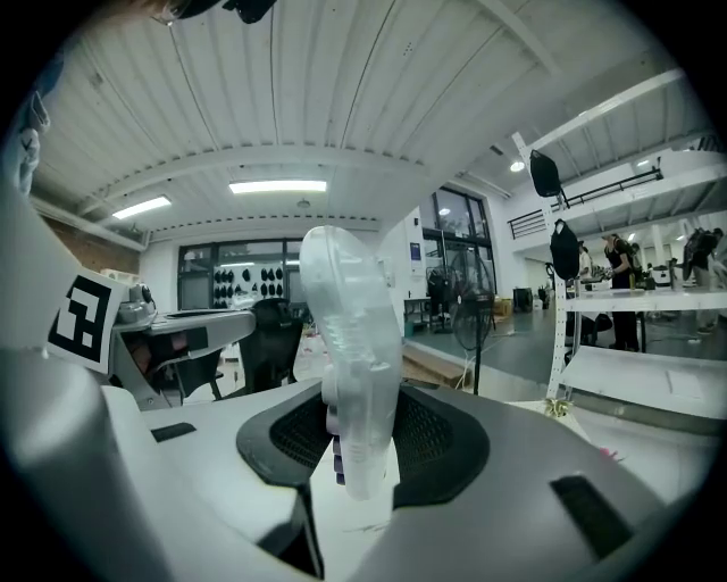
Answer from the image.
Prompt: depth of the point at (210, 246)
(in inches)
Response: 119.2 inches.

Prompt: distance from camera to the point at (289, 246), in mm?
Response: 3541 millimeters.

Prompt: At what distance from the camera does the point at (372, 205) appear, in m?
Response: 3.064 meters.

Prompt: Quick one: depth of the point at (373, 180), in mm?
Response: 2313 millimeters.

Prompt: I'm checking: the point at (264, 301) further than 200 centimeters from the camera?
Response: No.

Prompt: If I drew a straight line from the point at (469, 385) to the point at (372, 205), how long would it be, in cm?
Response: 324.5 centimeters.

